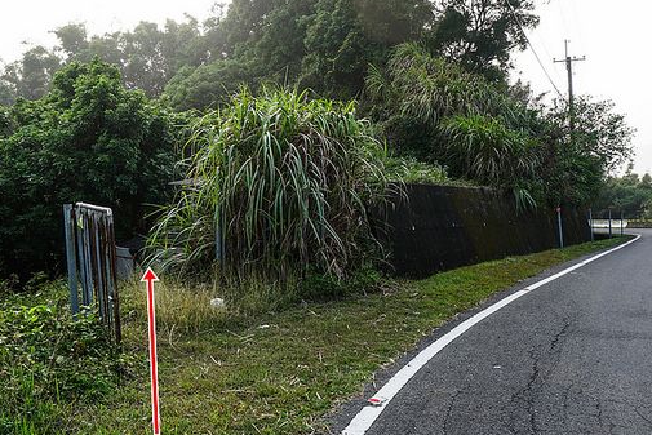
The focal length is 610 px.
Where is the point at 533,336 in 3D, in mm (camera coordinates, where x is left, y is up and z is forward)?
(-2054, -1165, 6319)

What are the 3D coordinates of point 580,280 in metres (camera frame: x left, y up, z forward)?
(-4.31, -1.05, 10.81)

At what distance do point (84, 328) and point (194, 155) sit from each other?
3877 mm

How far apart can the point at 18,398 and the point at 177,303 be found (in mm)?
2612

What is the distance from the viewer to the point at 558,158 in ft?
63.7

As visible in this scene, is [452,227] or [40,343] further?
[452,227]

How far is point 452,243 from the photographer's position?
38.4 ft

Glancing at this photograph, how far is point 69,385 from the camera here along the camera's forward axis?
13.7 ft

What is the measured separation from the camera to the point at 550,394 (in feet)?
14.9

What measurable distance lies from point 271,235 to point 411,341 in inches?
95.0

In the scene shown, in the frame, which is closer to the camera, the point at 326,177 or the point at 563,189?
the point at 326,177

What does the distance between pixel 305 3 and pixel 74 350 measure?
20060 millimetres

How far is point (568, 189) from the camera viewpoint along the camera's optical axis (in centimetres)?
2060

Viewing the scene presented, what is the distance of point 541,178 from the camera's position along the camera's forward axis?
1828cm

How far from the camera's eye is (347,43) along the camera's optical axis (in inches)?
750

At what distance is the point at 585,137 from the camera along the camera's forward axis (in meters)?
23.1

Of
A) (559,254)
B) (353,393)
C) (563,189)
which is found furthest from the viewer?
(563,189)

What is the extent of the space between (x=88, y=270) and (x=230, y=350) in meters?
1.45

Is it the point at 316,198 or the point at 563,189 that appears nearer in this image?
the point at 316,198

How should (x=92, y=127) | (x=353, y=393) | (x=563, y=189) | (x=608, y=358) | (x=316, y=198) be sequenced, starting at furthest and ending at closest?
(x=563, y=189) → (x=92, y=127) → (x=316, y=198) → (x=608, y=358) → (x=353, y=393)

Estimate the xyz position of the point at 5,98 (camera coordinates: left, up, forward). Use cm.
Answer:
(1821, 674, 3288)

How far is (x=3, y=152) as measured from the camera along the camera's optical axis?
11413mm

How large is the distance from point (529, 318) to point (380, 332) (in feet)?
6.73
